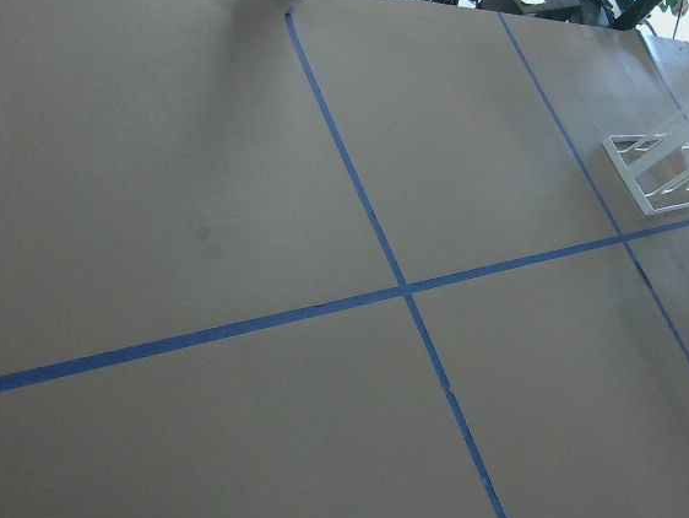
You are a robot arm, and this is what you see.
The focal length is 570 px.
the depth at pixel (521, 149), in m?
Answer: approx. 0.75 metres
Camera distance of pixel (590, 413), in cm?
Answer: approx. 59 centimetres
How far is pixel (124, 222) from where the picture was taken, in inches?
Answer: approx. 18 inches
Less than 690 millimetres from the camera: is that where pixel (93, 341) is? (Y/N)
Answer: Y
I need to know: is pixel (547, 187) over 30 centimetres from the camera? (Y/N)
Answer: Y
